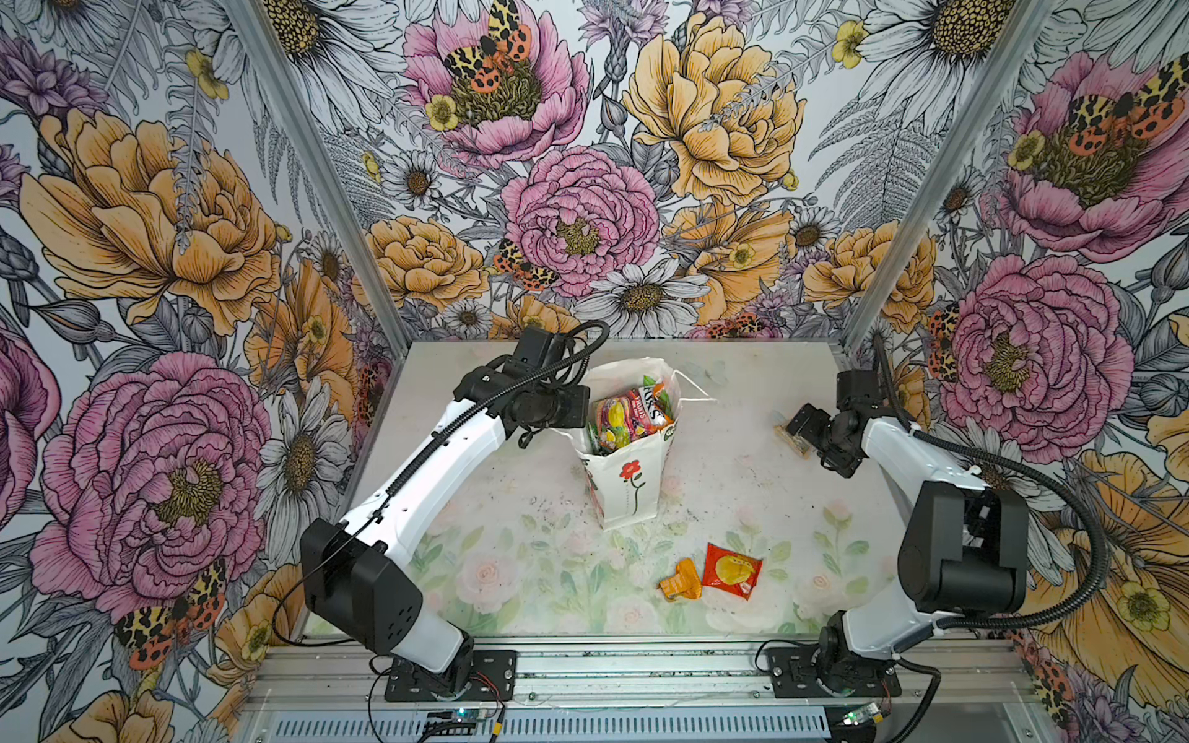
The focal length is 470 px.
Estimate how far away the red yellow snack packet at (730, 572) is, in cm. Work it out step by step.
Physical span ≈ 9.8 cm
Edges: (703, 563), (757, 580)
Apparent span = √((757 - 703)² + (580 - 563)²) = 57 px
Distance = focal length · physical span / apparent span = 470 · 9.8 / 57 = 80.8 cm
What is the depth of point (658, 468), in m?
0.791
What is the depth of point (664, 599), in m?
0.829
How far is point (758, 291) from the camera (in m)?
1.154
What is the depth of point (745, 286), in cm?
114.0
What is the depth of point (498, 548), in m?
0.890
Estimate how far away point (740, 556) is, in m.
0.874
